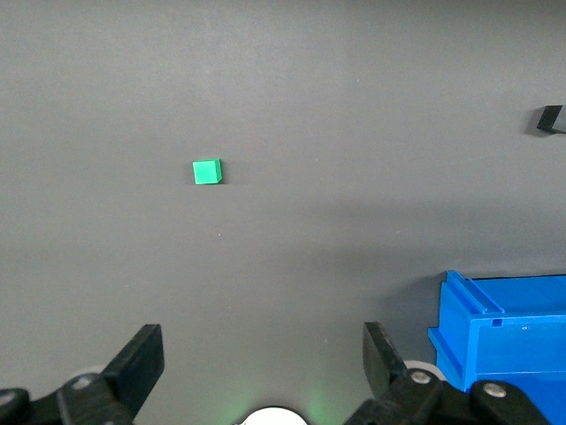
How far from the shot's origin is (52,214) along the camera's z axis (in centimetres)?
60.7

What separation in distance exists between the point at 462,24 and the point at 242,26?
325 mm

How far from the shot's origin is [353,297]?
62.9 centimetres

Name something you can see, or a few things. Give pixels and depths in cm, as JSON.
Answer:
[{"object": "black cube", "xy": [552, 119], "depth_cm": 51.1}, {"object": "green cube", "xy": [206, 171], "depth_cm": 54.0}]

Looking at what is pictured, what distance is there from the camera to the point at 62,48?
0.529 meters

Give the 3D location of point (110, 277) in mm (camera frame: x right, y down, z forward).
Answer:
(-327, 114, 637)

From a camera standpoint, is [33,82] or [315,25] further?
[33,82]

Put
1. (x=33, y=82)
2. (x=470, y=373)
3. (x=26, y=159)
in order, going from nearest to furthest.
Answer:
(x=470, y=373) → (x=33, y=82) → (x=26, y=159)

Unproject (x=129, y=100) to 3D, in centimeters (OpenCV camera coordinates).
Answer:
(-25.1, -18.6, 54.7)

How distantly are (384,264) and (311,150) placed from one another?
239 mm

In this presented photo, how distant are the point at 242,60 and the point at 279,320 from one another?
457 millimetres

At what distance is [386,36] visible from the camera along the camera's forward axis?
50.7 centimetres

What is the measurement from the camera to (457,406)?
0.100m

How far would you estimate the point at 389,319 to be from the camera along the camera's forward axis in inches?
25.15

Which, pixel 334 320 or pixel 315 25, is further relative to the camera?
pixel 334 320

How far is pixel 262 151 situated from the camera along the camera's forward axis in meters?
0.562

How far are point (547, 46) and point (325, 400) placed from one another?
2.374 feet

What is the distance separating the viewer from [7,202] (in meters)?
0.604
